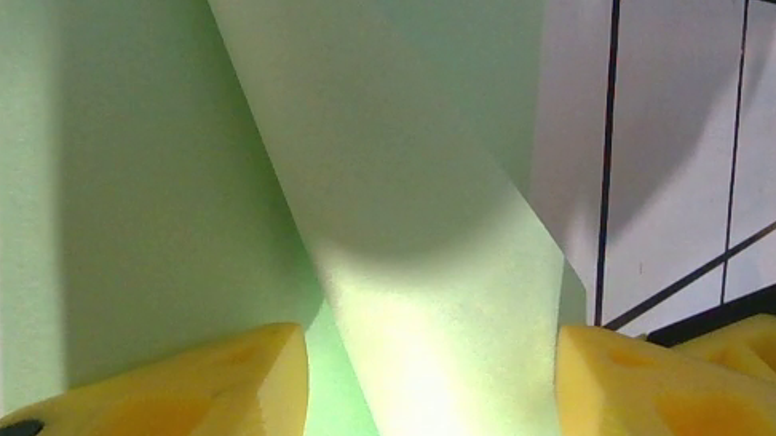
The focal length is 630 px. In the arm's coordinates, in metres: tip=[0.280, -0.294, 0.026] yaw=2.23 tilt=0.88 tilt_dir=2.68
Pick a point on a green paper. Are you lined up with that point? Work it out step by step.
Green paper: at (438, 264)
Going straight down, the gripper lands at: (428, 355)
Offset right in the picture ≈ -0.002 m
Offset up in the picture ≈ 0.015 m
Picture right, in the arm's axes = (cos(yaw), sin(yaw)) = (cos(2.23), sin(2.23)) = (-0.612, 0.790)
Picture up, in the arm's axes = (-sin(yaw), cos(yaw)) = (-0.790, -0.612)
Move = offset right · picture right + offset up · picture up = -0.002 · (-0.612, 0.790) + 0.015 · (-0.790, -0.612) = (-0.011, -0.011) m
Target = tip + move = (0.280, -0.294) + (-0.011, -0.011) = (0.269, -0.305) m
Distance to move = √((-0.011)² + (-0.011)²) = 0.016 m
Lined up (within 0.02 m)? 0.016 < 0.02, so yes
